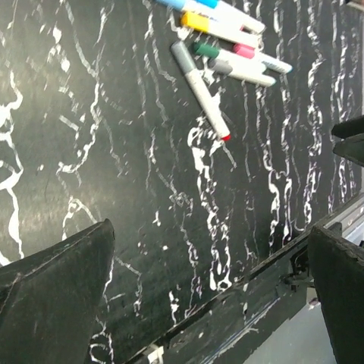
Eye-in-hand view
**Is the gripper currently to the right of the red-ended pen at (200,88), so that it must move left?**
Yes.

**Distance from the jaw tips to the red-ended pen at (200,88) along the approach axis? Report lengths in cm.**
Roughly 22.4 cm.

